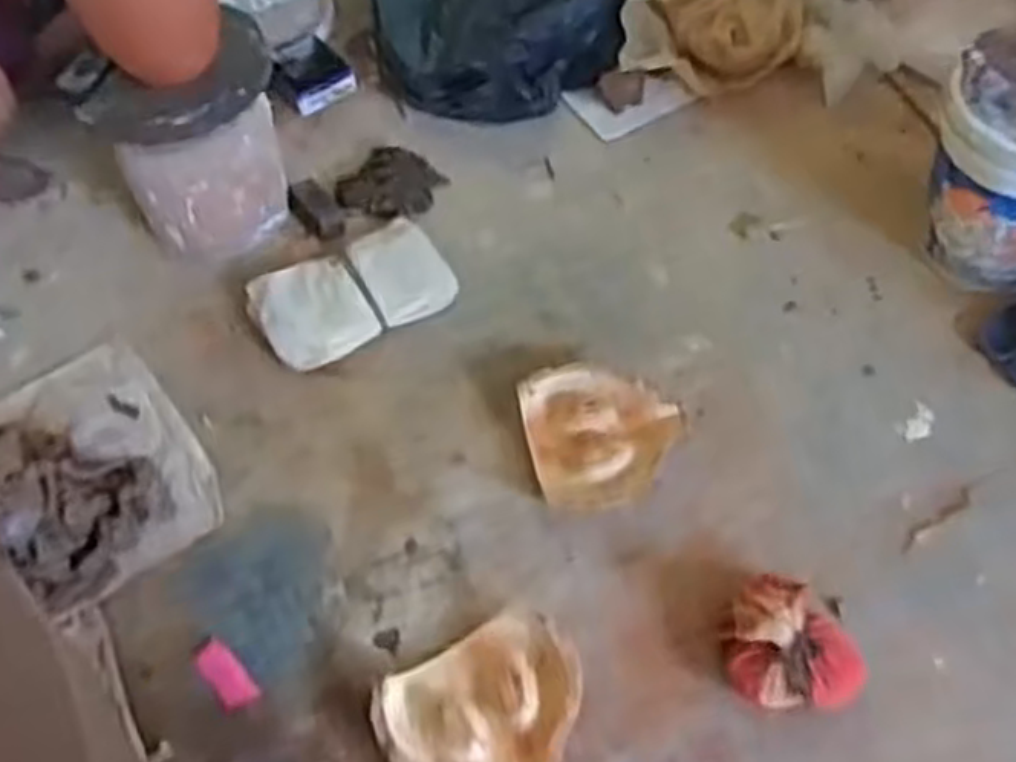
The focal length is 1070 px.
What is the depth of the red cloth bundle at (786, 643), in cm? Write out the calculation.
Endpoints: (722, 659), (864, 659)
Real size ≈ 20.5 cm
Size in pixels = 864 - 722 = 142 px
Distance = focal length · real size / size in pixels = 1070 · 20.5 / 142 = 154.5 cm
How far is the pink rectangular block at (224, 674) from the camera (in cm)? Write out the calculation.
Endpoints: (203, 643), (248, 706)
Real size ≈ 11.4 cm
Size in pixels = √((248 - 203)² + (706 - 643)²) = 77 px
Distance = focal length · real size / size in pixels = 1070 · 11.4 / 77 = 158.4 cm
